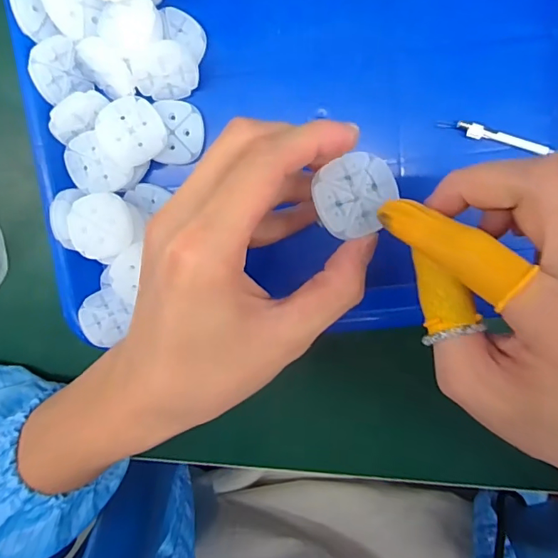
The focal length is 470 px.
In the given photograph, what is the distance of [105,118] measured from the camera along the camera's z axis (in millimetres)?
262

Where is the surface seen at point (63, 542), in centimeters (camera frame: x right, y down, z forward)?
(-12.6, 15.3, 27.4)

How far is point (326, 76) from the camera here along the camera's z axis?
0.28 metres

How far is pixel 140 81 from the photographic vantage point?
10.25 inches

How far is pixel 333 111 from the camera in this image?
278 mm

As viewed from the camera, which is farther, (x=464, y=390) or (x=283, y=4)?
(x=283, y=4)

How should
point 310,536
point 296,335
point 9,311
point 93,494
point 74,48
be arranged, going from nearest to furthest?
point 296,335, point 74,48, point 93,494, point 9,311, point 310,536

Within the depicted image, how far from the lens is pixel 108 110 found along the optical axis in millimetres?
262

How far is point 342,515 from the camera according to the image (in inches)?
15.00

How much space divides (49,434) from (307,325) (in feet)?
0.51

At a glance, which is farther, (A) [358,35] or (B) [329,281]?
(A) [358,35]

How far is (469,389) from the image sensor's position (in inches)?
7.42

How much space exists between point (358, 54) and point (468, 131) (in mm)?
78

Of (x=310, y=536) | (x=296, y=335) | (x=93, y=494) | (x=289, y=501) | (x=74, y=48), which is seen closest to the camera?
(x=296, y=335)

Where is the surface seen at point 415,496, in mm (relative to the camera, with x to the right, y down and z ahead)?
(113, 180, 391)

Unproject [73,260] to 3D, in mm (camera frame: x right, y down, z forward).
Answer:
(-123, -11, 282)

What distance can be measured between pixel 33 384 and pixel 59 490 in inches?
2.88

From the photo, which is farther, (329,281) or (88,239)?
(88,239)

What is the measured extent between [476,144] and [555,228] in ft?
0.41

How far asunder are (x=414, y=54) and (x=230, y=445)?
0.32 meters

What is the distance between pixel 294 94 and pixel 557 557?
1.154 ft

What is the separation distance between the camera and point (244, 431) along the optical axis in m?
0.40

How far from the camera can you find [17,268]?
31.1 centimetres
